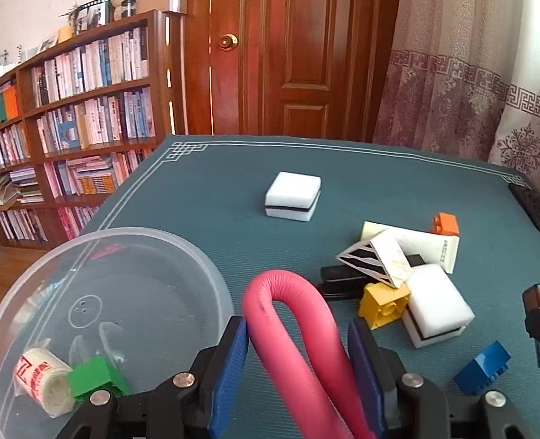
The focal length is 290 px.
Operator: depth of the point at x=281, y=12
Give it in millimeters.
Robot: Its depth is about 896 mm.
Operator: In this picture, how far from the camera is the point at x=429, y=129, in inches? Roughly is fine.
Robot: Depth: 23 in.
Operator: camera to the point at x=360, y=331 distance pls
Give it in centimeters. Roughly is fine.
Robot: The camera is 10 cm from the point at x=360, y=331.
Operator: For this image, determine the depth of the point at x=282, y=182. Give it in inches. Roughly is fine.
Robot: Its depth is about 12 in.
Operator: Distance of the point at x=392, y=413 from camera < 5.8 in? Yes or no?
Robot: yes
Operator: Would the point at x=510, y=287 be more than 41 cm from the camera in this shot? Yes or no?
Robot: no
